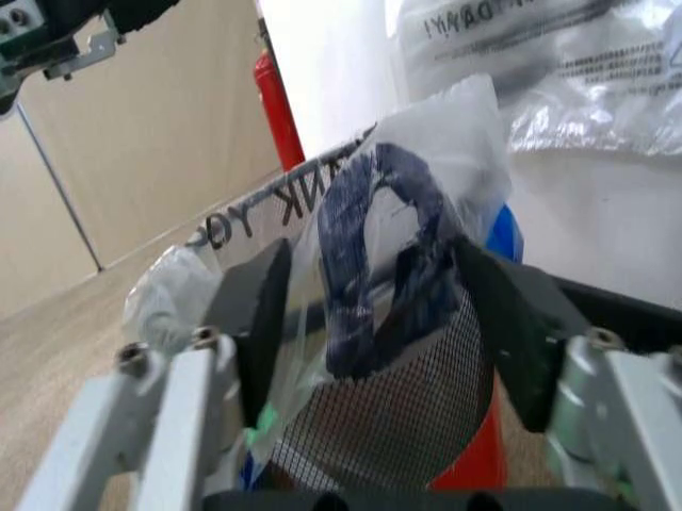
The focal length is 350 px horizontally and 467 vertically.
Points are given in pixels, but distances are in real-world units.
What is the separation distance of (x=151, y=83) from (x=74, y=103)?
422mm

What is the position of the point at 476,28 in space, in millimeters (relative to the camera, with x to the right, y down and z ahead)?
(143, -177, 352)

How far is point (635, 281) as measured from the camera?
1.170ft

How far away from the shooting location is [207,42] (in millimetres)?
1990

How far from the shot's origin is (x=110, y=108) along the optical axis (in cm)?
193.5

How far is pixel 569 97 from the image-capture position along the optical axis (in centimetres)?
32.3

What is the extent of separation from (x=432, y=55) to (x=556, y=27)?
4.69 inches

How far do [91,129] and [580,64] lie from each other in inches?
91.62

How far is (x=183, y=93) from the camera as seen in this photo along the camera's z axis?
6.567 ft

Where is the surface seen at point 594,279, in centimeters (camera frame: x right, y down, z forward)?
(29.6, 1.9, 39.5)

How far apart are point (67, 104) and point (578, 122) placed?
7.886ft

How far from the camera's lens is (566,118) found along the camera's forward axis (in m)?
0.329

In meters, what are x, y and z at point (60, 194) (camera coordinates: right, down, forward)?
(-1.641, -0.282, 2.018)

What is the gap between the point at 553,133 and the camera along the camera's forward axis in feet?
1.124

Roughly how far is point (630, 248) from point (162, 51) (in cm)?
222.8

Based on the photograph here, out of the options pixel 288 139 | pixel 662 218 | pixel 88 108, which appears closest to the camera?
pixel 662 218

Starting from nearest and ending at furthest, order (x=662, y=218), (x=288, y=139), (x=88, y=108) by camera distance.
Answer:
(x=662, y=218), (x=288, y=139), (x=88, y=108)

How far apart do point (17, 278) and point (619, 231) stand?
113.79 inches

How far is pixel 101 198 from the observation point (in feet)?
6.722

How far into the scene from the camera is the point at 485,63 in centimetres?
36.4

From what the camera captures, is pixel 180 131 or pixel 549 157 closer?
pixel 549 157

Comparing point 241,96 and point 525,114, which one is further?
point 241,96

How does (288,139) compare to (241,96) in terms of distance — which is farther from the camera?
(241,96)
